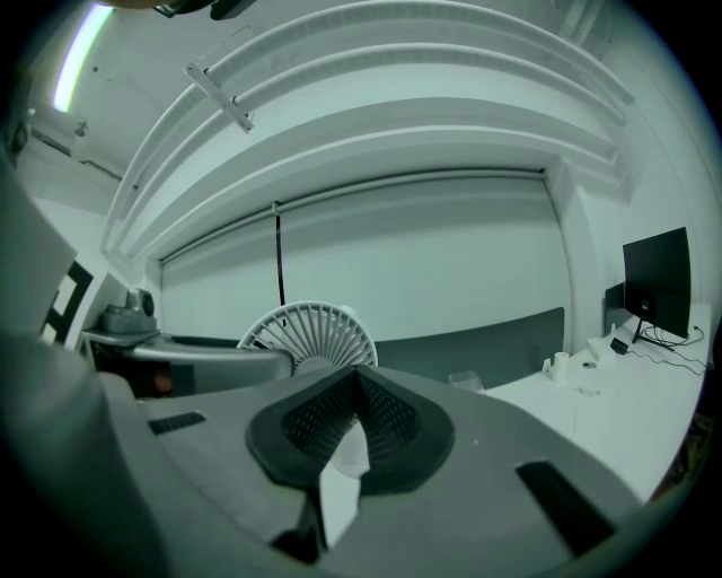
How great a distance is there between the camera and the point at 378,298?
80.8 cm

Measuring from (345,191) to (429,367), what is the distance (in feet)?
2.957

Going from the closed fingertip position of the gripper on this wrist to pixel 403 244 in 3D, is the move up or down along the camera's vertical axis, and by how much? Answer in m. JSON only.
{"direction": "up", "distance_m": 0.247}

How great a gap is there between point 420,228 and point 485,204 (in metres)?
0.399

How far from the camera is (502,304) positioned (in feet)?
2.272

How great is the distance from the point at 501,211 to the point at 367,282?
0.820 meters

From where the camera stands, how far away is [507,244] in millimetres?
703

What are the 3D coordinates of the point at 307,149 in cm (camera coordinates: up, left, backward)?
(72.8, 28.9, -75.8)

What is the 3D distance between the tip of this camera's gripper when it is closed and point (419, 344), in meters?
0.465

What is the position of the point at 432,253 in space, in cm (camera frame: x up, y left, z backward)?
(14.7, -34.4, -77.4)

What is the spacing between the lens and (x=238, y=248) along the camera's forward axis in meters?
0.997

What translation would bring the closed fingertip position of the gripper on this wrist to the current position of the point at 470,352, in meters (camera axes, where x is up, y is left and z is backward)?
(-0.172, -0.368, -0.373)

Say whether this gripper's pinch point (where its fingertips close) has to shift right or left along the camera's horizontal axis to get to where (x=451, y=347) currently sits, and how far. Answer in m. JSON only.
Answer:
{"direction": "right", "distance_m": 0.298}

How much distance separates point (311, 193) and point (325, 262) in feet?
1.397

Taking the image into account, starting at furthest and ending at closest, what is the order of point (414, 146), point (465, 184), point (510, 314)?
point (465, 184), point (510, 314), point (414, 146)

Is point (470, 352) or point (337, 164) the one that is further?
point (337, 164)

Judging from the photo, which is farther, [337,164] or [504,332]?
[337,164]

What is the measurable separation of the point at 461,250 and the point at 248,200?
119.5 cm

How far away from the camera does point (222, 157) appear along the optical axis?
2.313 ft

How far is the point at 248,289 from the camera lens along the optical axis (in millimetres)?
960

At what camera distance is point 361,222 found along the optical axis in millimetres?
850

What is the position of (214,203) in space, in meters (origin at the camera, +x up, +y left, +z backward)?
(0.504, 0.915, -0.813)

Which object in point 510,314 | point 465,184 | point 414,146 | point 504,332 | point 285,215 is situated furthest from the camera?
point 285,215

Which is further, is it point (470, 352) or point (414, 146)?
point (414, 146)

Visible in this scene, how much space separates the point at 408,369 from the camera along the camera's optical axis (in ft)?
1.669

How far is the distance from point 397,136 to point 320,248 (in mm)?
673

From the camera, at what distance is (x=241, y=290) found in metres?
0.970
